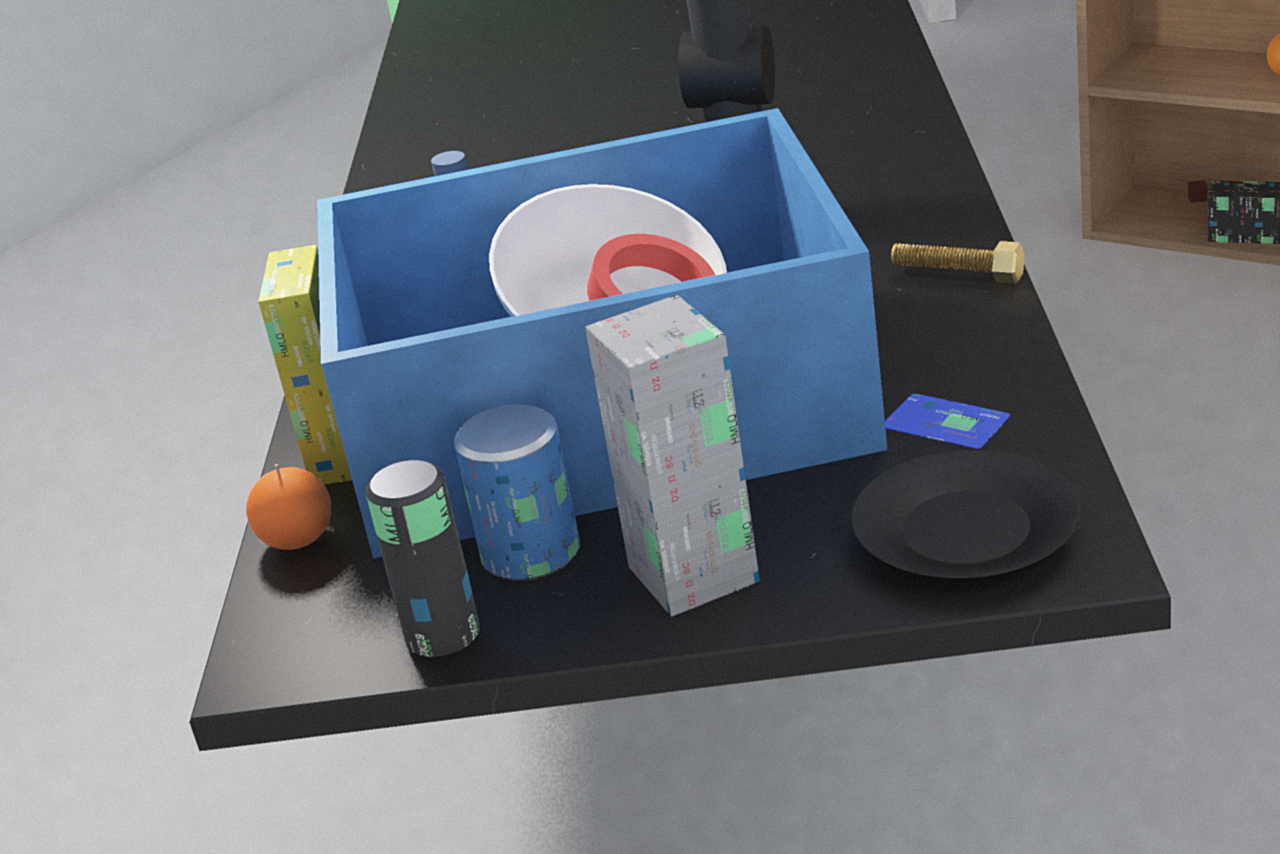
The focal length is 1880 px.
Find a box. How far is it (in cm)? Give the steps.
Pixel: (674, 452)
Edge pixels: (650, 304), (704, 602)
Size in the image = √((704 - 650)² + (602 - 304)²) = 303 px
True size ≈ 21.2 cm
Depth = focal length × true size / size in the image = 1880 × 21.2 / 303 = 131.5 cm
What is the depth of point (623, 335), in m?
1.23
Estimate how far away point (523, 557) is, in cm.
134.6
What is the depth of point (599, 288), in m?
1.44
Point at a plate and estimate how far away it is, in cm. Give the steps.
Pixel: (966, 513)
Edge pixels: (852, 514), (1079, 514)
Size in the image = 1079 - 852 = 227 px
True size ≈ 15.8 cm
Depth = focal length × true size / size in the image = 1880 × 15.8 / 227 = 130.9 cm
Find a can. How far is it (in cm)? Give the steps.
Pixel: (423, 558)
Edge pixels: (399, 462), (450, 655)
Size in the image = √((450 - 399)² + (655 - 462)²) = 200 px
True size ≈ 14.1 cm
Depth = focal length × true size / size in the image = 1880 × 14.1 / 200 = 132.5 cm
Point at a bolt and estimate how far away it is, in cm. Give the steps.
Pixel: (965, 259)
Edge pixels: (892, 254), (1023, 263)
Size in the image = √((1023 - 892)² + (263 - 254)²) = 131 px
True size ≈ 11.8 cm
Depth = focal length × true size / size in the image = 1880 × 11.8 / 131 = 169.3 cm
